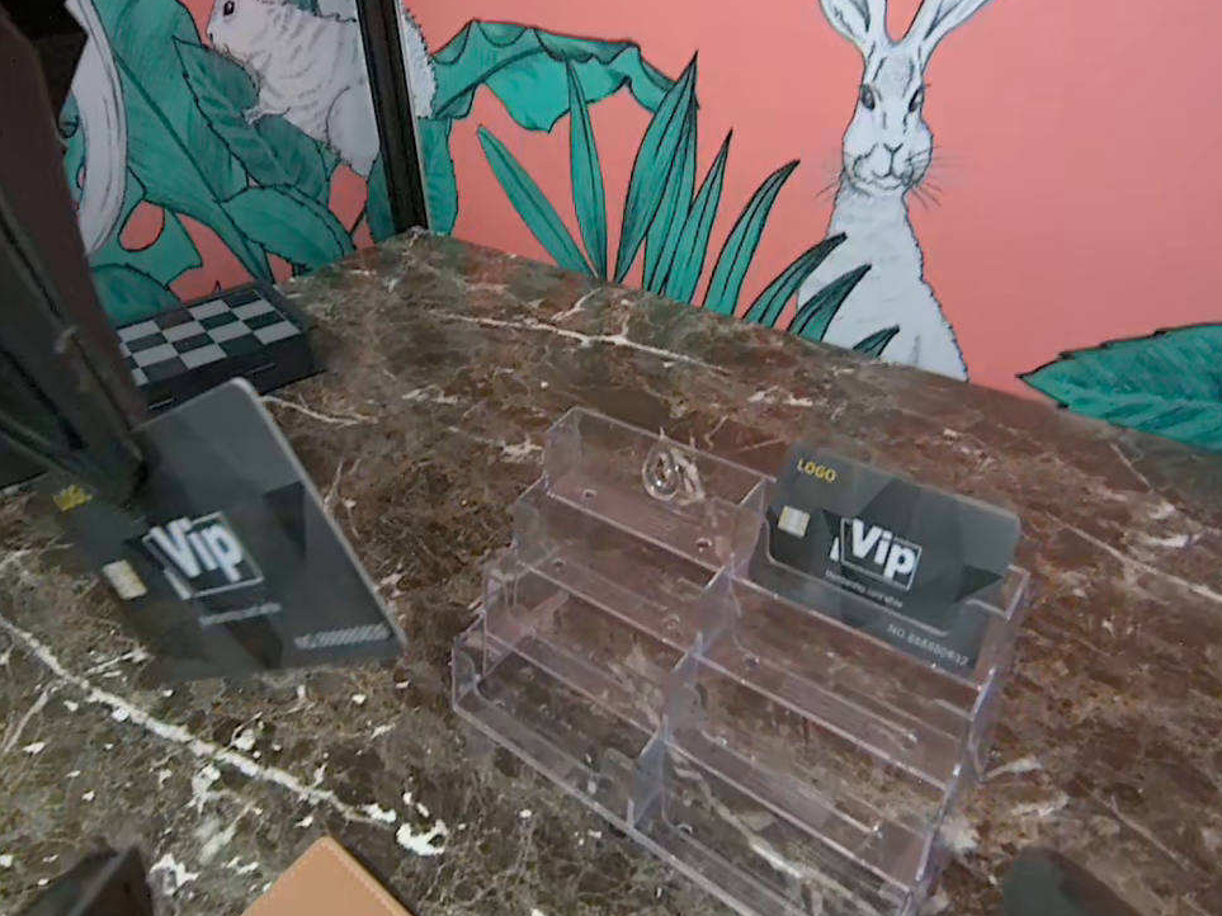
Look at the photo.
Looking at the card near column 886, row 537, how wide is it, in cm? 5 cm.
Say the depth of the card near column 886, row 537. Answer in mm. 314 mm.
